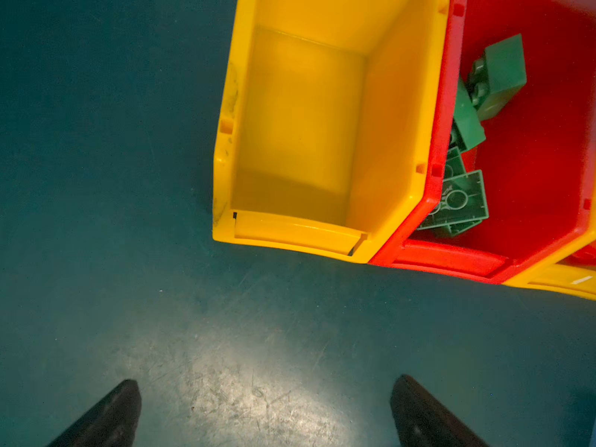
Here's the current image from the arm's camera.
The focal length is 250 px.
To tap the green lego at column 497, row 76 on the edge farthest from the gripper, which edge should the gripper aim for, right or left as seen by the camera?
right

Which side of the image centre has room free of the green lego at column 497, row 76, right or left?
left

